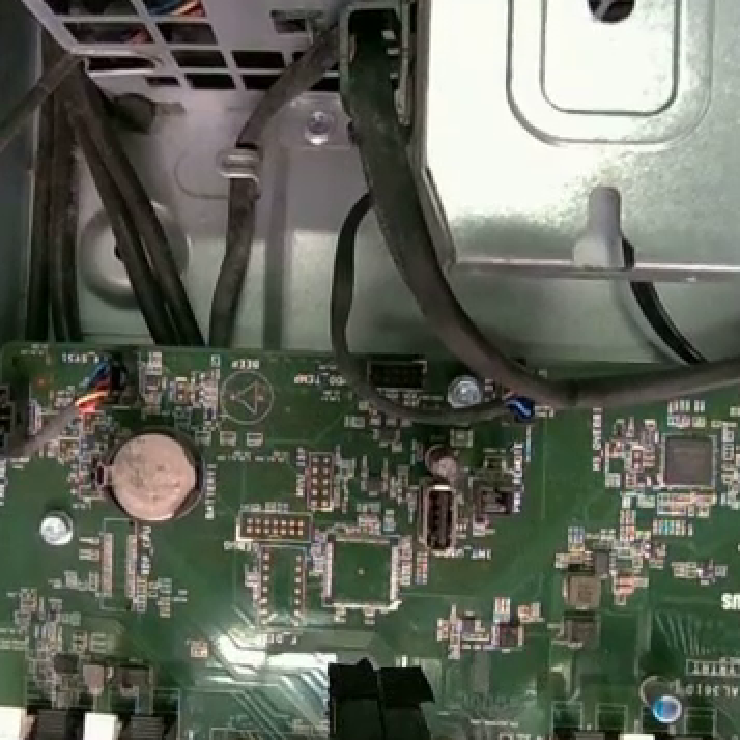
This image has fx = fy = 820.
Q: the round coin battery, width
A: ~2 cm.
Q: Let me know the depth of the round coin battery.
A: ~19 cm.
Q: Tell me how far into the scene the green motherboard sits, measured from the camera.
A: ~19 cm.
